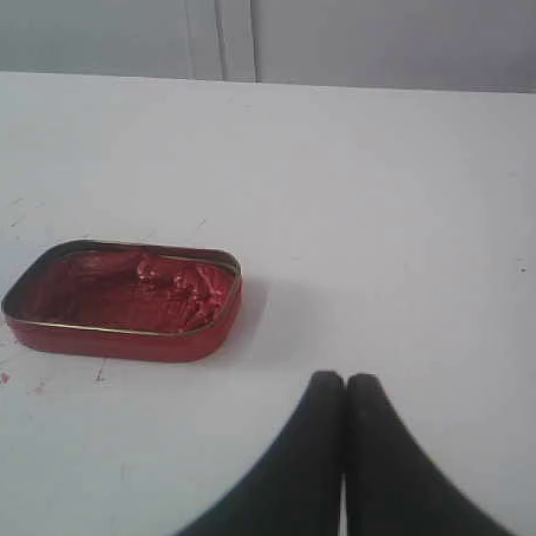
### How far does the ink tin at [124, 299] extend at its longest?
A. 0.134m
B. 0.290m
A. 0.134m

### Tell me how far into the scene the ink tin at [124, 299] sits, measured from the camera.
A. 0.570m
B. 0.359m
B. 0.359m

